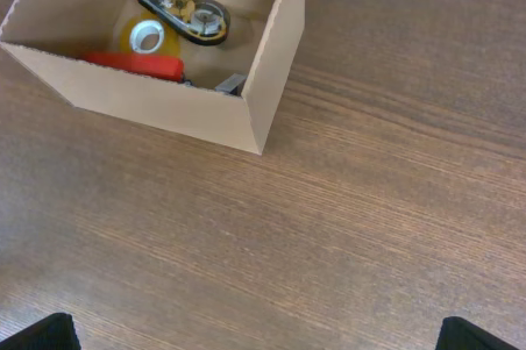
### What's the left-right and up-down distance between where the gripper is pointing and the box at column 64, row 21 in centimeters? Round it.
left 17 / up 7

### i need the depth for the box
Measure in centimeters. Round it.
32

